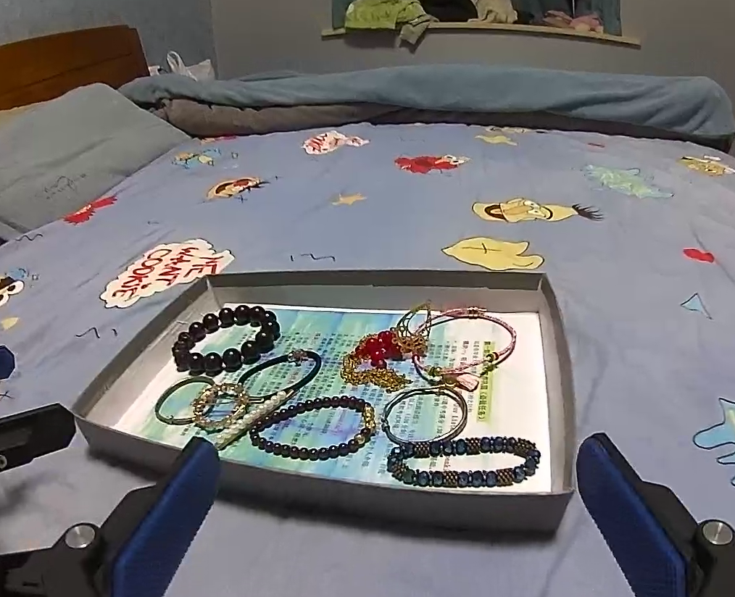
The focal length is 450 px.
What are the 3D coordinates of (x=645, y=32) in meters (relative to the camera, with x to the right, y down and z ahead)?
(1.354, -1.357, 1.614)

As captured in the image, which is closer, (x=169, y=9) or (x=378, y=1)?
(x=169, y=9)

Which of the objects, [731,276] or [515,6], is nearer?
[731,276]

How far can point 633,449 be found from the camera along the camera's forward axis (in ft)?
0.660

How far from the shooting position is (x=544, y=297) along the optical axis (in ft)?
0.994

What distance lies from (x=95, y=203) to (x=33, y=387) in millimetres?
559

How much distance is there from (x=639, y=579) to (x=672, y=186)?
71.2 centimetres

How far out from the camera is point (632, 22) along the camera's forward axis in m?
1.612

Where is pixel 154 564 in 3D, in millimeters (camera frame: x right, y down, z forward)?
(-42, 50, 68)

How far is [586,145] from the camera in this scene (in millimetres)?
830

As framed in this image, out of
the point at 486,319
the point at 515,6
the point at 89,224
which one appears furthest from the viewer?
the point at 515,6

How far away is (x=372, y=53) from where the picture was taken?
2068 mm

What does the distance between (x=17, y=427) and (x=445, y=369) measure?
24.3 cm

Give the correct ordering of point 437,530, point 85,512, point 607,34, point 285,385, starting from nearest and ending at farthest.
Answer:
point 437,530
point 85,512
point 285,385
point 607,34

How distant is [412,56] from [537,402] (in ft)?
7.267

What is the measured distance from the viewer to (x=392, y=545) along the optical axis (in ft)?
0.590

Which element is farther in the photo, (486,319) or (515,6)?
(515,6)

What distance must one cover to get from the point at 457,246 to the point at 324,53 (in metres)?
2.115

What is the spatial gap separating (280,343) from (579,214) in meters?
0.389

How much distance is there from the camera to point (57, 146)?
0.859 metres

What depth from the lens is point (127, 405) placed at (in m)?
0.288

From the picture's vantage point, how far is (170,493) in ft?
0.266

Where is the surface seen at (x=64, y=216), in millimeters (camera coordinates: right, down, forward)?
(-577, -160, 695)
